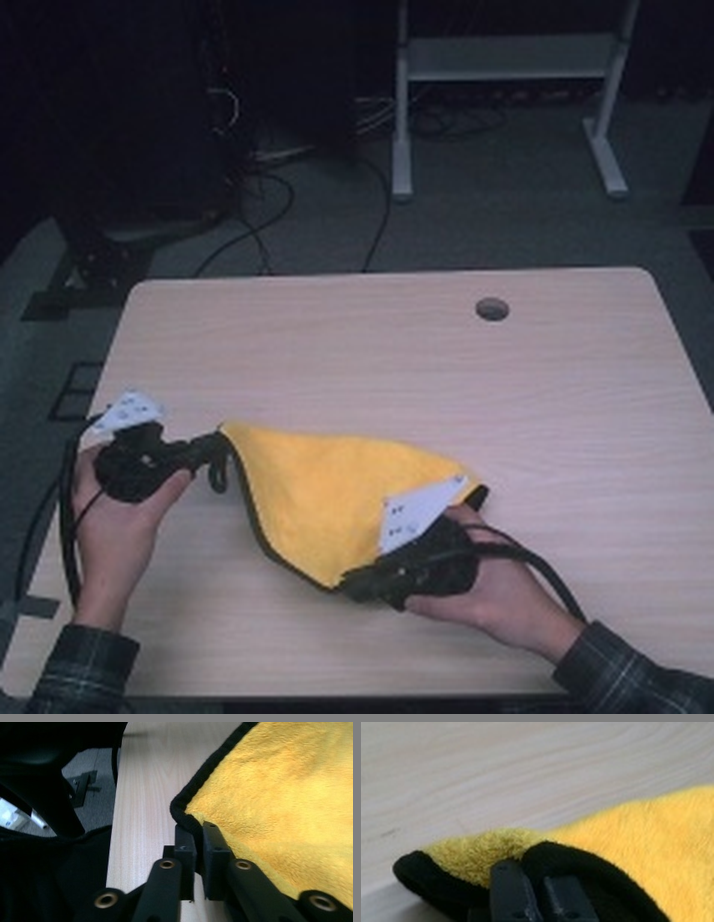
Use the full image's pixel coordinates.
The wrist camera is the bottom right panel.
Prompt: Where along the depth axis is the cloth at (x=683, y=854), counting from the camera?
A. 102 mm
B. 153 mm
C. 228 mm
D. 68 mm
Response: C

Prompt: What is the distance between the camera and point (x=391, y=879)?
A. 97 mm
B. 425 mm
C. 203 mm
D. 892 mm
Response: C

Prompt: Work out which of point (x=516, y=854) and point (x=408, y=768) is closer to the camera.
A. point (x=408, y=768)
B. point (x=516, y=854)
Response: B

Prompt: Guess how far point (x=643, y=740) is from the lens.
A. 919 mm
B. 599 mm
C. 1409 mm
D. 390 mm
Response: D

